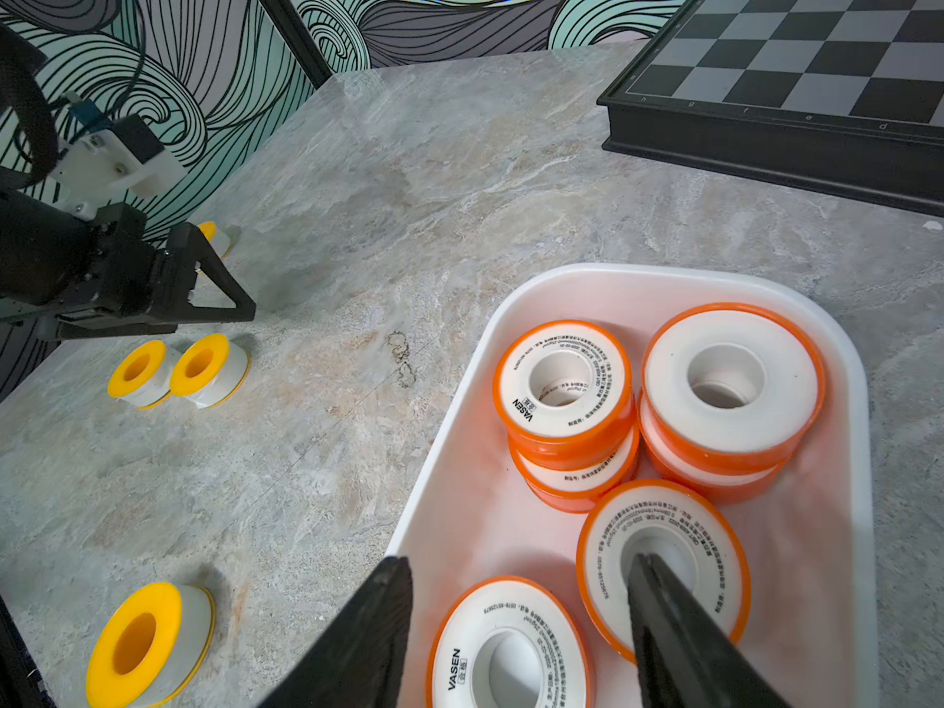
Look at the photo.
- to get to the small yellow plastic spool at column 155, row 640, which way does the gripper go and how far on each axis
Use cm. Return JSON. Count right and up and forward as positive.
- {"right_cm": -20.4, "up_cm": -15.1, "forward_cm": 6.9}
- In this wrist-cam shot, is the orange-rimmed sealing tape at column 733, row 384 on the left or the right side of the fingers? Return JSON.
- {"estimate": "right"}
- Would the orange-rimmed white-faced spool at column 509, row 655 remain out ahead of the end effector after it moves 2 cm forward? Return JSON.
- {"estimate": true}
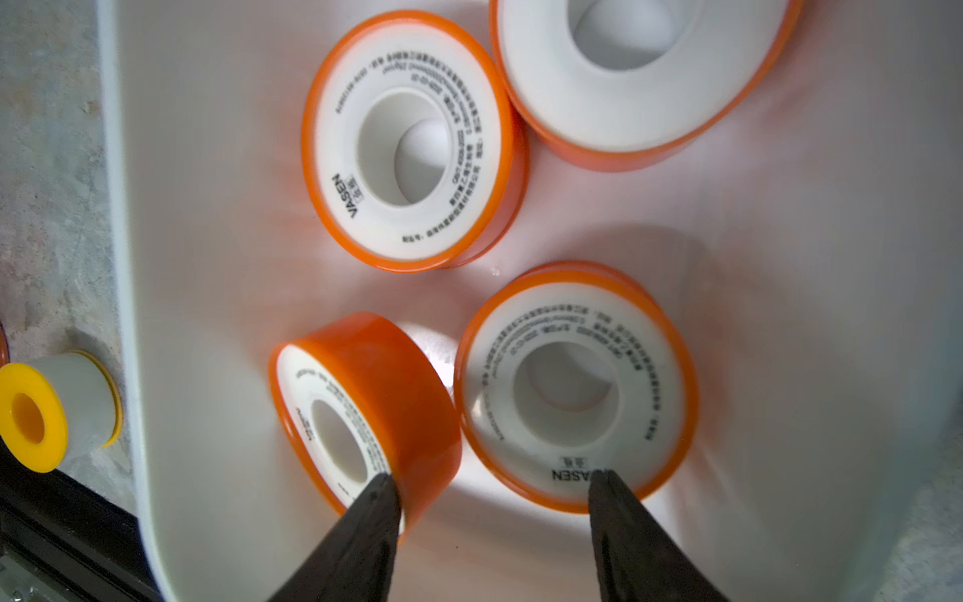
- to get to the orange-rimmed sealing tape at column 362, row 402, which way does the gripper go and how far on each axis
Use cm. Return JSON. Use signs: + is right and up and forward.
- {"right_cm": -3.3, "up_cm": 2.7, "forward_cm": 0.3}
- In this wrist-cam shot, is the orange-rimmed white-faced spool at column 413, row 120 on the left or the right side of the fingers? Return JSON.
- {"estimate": "left"}
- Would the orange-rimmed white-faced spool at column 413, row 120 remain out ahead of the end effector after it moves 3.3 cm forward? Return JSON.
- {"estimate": true}
